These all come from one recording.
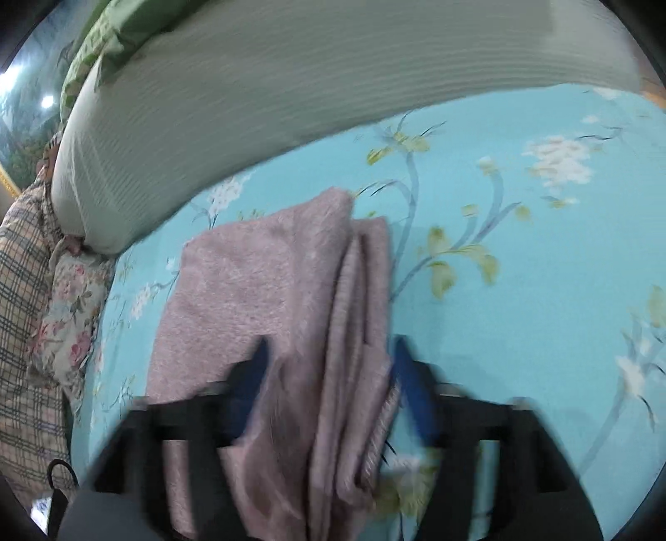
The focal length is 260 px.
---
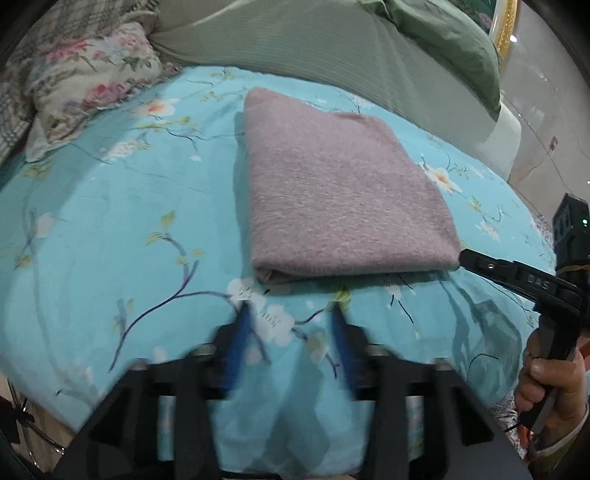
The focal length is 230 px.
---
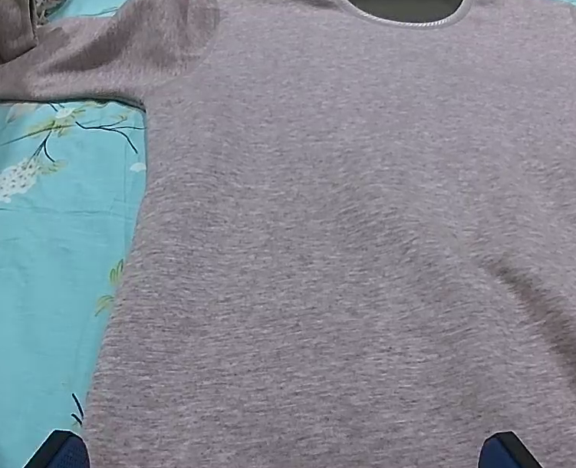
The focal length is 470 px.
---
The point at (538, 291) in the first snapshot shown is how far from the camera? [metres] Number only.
0.127

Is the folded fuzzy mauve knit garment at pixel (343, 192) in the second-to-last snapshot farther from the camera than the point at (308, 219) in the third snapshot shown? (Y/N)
N

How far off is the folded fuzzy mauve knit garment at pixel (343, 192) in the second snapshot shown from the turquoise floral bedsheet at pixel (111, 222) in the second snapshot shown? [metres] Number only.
0.201

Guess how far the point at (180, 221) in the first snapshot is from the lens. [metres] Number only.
0.422

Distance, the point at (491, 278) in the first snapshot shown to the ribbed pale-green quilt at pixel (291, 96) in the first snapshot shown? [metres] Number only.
0.350

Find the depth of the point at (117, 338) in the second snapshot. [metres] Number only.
0.098

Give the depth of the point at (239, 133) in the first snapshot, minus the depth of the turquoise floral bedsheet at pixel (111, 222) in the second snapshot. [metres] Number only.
0.201

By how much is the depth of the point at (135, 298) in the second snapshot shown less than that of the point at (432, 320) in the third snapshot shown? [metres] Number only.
0.103

